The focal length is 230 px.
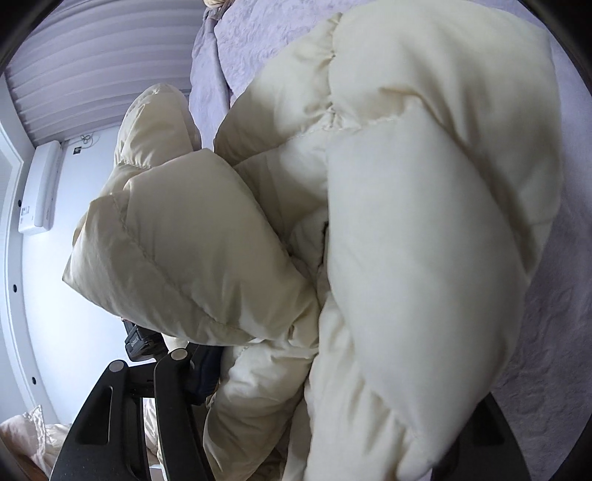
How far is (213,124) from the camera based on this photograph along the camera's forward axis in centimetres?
48.7

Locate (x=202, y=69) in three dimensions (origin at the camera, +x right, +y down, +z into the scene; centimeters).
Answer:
(-31.9, -66.4, 58.1)

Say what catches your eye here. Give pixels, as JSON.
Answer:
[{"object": "jacket", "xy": [407, 221]}]

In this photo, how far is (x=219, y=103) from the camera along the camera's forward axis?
1.494 ft

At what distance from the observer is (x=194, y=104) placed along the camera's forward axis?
69.2 cm

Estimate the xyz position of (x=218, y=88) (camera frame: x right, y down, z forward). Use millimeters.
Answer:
(-187, -420, 453)

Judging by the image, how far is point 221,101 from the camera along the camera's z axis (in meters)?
0.447

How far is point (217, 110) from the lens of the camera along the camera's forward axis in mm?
462

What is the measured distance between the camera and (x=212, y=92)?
478 millimetres

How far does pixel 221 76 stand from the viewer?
44.2 cm

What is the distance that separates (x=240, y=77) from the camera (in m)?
0.327
